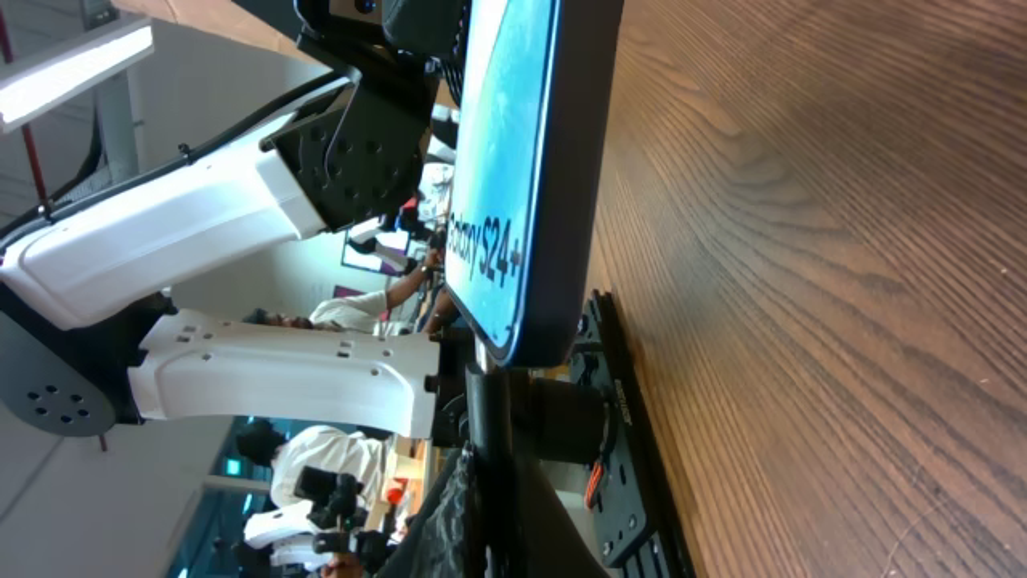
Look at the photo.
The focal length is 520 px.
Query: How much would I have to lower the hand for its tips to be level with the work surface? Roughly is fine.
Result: The tips are 8 inches up.
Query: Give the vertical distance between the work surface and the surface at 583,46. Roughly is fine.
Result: Its height is 8 inches.
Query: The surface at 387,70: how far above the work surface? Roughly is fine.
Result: Its height is 10 inches.
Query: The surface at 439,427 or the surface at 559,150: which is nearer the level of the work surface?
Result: It's the surface at 439,427.
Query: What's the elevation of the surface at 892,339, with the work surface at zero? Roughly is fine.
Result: It's 0 inches up.
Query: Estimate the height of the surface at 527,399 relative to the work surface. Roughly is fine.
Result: Its height is 4 inches.
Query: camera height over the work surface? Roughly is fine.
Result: It's 9 inches up.
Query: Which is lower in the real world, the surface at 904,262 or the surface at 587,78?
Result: The surface at 904,262 is lower.
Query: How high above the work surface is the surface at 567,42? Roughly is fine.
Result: Its height is 8 inches.
